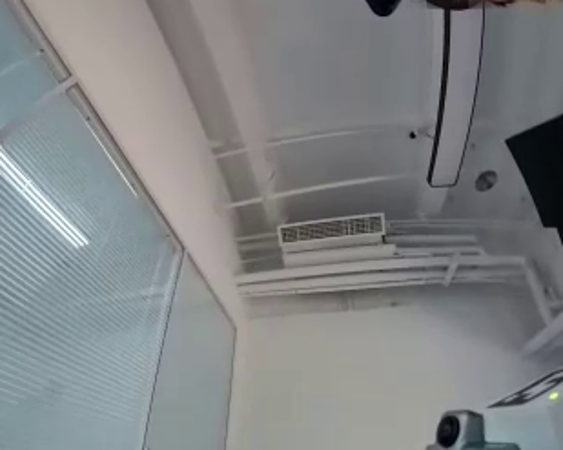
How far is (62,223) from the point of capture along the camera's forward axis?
890 mm

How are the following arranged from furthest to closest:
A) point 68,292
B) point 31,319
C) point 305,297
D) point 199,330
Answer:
1. point 305,297
2. point 199,330
3. point 68,292
4. point 31,319

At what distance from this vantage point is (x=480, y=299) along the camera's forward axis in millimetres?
3059

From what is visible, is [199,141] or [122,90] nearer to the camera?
[122,90]

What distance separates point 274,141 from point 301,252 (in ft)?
3.562

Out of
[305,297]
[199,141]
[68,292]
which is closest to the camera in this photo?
[68,292]

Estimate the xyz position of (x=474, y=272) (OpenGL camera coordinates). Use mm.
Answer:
(2118, -389, -2795)

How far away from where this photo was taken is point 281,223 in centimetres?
325.9

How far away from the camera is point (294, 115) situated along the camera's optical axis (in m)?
2.429

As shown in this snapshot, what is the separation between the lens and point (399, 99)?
7.627ft

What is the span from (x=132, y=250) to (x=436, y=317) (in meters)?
3.178

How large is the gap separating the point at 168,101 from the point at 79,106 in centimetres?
95.3

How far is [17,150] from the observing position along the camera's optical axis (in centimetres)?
73.4

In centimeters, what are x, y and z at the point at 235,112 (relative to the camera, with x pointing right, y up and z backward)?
(-35.8, 97.4, -238.1)

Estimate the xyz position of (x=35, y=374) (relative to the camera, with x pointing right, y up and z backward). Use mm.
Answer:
(-803, -440, -580)

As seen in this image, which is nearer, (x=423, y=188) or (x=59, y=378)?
(x=59, y=378)

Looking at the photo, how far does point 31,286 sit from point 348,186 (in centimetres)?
278.9

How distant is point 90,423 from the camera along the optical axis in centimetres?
71.4

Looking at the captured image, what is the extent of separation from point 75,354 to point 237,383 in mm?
2082

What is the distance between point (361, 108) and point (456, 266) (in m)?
1.778

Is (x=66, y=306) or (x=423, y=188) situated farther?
(x=423, y=188)

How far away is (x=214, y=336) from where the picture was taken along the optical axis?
218.0 centimetres

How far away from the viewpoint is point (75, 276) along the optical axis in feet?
2.916
